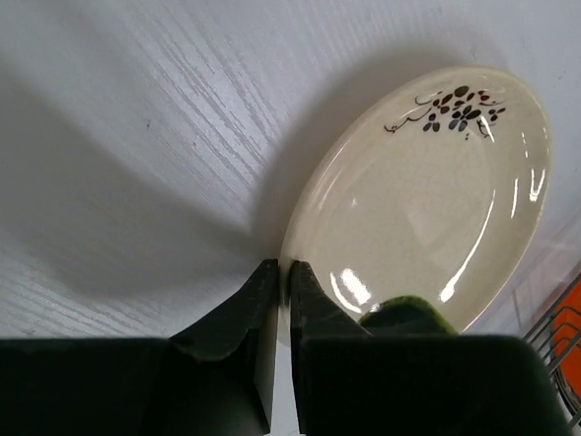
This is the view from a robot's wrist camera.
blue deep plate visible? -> No
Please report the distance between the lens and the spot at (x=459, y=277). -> From the lens, the spot at (x=459, y=277) is about 224 mm away.
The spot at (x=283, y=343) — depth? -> The range from the camera to the spot at (x=283, y=343) is 164 mm.
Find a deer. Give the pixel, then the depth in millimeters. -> I can't see the deer here.
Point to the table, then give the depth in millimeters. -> (x=128, y=132), 106 mm
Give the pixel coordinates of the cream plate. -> (x=424, y=211)
